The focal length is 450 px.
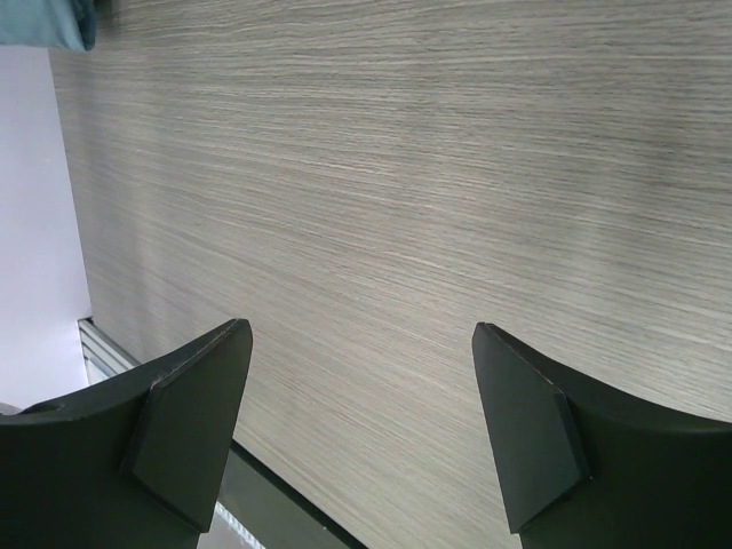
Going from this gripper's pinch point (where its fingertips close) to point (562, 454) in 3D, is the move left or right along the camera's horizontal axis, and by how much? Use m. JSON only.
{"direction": "right", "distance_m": 0.039}

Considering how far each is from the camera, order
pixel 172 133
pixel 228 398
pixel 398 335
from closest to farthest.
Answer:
pixel 228 398, pixel 398 335, pixel 172 133

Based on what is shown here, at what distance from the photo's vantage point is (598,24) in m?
0.198

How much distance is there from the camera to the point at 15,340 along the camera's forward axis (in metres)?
0.715

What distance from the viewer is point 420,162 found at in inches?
10.75

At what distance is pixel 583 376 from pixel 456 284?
0.600ft

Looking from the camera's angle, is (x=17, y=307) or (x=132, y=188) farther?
(x=17, y=307)

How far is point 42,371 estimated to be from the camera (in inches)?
30.06

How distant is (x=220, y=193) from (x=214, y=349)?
0.330 metres

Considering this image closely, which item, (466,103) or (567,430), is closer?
(567,430)

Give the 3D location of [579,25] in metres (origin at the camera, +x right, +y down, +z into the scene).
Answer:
(0.097, -0.114, 0.203)

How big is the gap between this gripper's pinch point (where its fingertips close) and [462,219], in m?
0.138

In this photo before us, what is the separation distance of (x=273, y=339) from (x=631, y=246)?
0.304 meters

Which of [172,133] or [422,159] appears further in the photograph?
[172,133]

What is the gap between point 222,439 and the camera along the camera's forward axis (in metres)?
0.120

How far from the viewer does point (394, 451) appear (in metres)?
0.350

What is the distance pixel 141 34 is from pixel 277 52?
20.5cm

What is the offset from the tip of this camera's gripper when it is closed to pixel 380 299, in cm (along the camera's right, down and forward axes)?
(1.2, 0.0, 17.1)

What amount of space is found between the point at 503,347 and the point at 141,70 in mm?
483

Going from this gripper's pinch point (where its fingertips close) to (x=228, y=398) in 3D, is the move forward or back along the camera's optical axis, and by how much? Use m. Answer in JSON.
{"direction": "back", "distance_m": 0.024}

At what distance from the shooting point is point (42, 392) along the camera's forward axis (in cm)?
77.5

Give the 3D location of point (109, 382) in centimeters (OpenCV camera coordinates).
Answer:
(-5.2, 2.2, 8.9)

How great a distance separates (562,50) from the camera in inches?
8.25

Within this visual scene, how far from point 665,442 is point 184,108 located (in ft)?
1.496

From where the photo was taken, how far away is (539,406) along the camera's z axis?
92mm

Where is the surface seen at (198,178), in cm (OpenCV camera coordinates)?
(-16.4, -9.2, 43.3)

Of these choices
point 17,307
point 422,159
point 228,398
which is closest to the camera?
point 228,398
